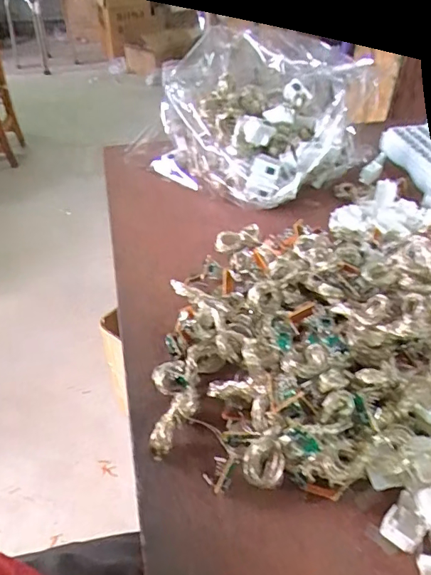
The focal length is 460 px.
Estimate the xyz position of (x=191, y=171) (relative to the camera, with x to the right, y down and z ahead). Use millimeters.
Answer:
(-28, -134, 529)

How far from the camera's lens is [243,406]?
29.2cm

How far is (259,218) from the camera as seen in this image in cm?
46.8

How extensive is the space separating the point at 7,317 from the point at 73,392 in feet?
1.121

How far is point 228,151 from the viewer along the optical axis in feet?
1.417

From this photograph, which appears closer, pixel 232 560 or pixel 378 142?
pixel 232 560

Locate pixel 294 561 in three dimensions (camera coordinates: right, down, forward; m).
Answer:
(0.041, 0.143, 0.239)

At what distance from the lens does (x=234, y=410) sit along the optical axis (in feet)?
0.954

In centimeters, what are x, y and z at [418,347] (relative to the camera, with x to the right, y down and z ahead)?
(13.5, 4.0, 30.5)

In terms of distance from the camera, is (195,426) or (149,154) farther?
(149,154)

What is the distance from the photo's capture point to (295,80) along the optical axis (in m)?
0.466

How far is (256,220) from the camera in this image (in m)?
0.465

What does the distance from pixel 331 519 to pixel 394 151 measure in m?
0.446

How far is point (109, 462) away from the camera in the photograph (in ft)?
3.381

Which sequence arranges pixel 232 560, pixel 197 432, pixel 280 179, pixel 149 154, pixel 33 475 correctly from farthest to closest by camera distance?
pixel 33 475
pixel 149 154
pixel 280 179
pixel 197 432
pixel 232 560

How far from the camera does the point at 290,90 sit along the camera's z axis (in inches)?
18.52

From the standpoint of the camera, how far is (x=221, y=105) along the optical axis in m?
0.455

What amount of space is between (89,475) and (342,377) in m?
0.909

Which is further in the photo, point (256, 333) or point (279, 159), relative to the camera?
point (279, 159)

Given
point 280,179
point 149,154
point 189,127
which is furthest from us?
point 149,154

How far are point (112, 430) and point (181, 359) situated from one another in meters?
0.832

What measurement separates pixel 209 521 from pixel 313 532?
57mm

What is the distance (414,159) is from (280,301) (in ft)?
0.966
